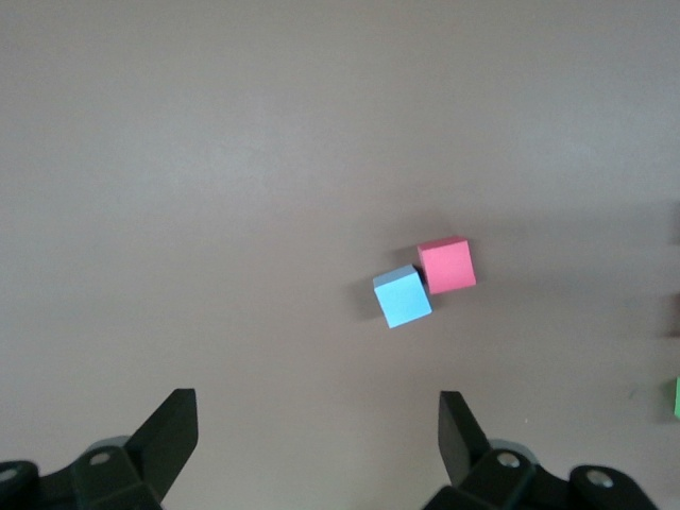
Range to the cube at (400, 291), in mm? 544 millimeters.
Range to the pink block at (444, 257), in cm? 54 centimeters.
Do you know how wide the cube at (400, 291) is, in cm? 6 centimeters.
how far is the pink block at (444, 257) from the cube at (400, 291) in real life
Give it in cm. 7 centimeters.
